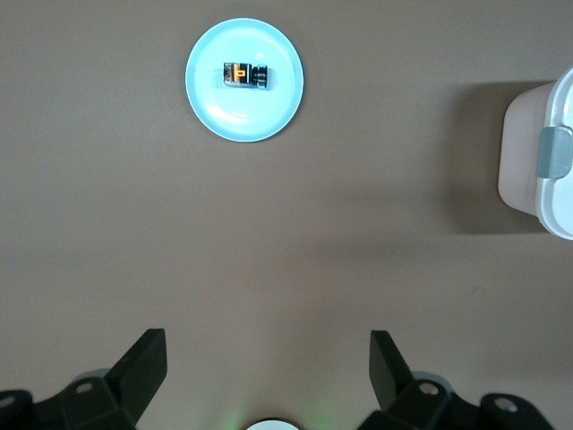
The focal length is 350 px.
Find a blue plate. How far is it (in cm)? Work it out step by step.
Position in the image: (242, 111)
Edge pixels: (244, 18), (244, 141)
Apparent size = 141 - 18 = 123 px
Actual size: about 18.6 cm
Distance = focal length * actual size / apparent size = 350 * 18.6 / 123 = 52.9 cm
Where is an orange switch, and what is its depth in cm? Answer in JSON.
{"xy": [245, 74], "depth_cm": 52.3}
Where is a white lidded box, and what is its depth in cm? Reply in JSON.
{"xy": [546, 161], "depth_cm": 44.6}
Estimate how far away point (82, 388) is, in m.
0.104
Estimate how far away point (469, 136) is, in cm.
58.8
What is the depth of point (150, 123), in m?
0.569
